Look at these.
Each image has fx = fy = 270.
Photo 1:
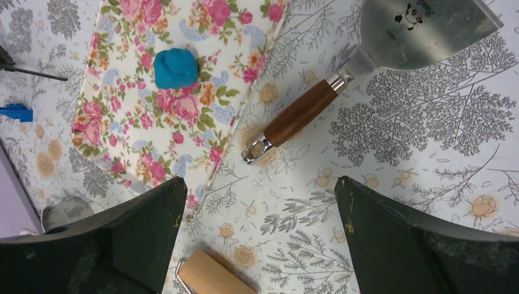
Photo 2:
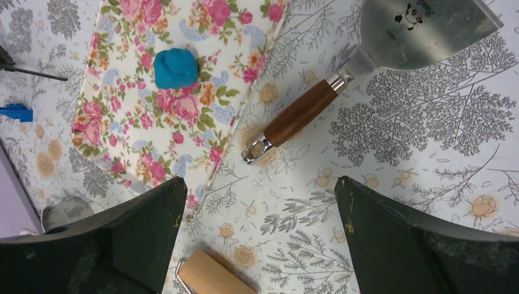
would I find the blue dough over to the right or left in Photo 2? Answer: left
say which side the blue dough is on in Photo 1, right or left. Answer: left
